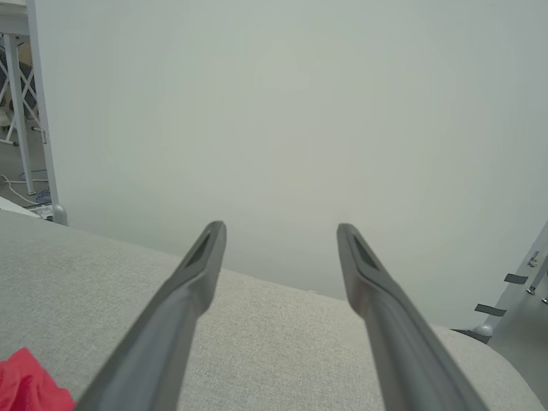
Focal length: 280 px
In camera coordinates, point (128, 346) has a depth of 0.06 m.
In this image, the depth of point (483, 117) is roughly 0.51 m.
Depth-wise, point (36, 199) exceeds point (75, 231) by 0.84 m.
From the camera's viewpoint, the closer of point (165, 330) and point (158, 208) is point (165, 330).
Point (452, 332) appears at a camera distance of 0.47 m.
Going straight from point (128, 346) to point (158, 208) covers 0.73 m.
